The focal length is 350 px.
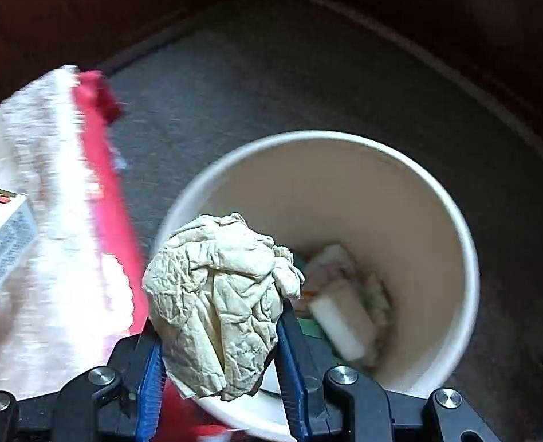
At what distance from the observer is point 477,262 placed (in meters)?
0.70

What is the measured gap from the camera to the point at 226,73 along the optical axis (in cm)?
114.8

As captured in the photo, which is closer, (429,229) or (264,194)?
(429,229)

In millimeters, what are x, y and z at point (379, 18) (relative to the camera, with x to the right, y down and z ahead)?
(409, -705, 1072)

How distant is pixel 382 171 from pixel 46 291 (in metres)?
0.30

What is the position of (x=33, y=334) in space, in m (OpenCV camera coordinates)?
(-0.125, 0.062, 0.151)

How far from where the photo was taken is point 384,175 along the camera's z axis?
339 mm

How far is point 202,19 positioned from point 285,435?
4.986 ft

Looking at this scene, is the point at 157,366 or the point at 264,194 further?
the point at 264,194

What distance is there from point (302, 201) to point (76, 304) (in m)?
0.29

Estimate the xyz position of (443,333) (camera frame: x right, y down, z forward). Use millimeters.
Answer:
(148, 92, 263)

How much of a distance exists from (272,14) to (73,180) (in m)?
1.39

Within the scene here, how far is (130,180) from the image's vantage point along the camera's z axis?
953 millimetres

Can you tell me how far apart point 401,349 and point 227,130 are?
79.4 centimetres

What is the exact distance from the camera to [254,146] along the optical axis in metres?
0.33

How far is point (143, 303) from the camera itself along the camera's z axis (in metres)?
0.21

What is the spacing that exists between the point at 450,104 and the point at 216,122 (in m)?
0.72

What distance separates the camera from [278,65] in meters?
1.13

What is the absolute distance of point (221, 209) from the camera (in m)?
0.35

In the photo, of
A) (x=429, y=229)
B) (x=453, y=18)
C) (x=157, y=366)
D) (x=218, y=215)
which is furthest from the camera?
(x=453, y=18)

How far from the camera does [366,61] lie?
1.08 m

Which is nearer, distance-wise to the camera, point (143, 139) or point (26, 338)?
point (26, 338)

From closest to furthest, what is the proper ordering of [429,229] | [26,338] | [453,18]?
[26,338]
[429,229]
[453,18]
